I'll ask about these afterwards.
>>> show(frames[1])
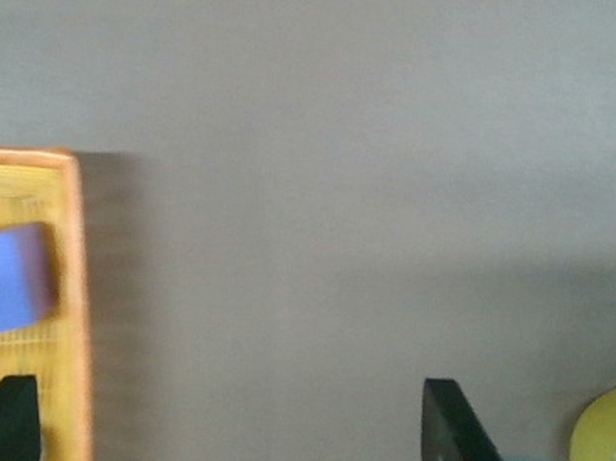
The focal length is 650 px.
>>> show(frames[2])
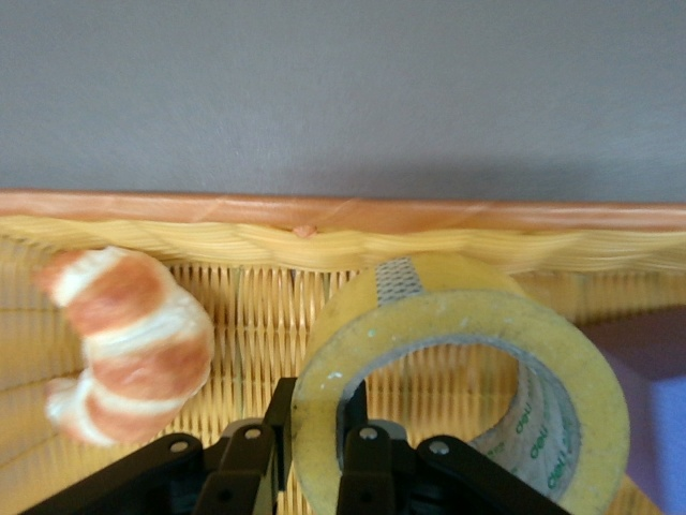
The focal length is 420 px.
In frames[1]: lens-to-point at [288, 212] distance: 18.6 inches
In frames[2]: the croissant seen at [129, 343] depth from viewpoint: 6.9 inches
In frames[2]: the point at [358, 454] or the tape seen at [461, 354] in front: the point at [358, 454]
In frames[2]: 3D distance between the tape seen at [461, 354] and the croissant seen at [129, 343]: 6.4 inches
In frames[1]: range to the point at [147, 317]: 18.6 inches
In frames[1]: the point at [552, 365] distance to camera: 19.9 inches
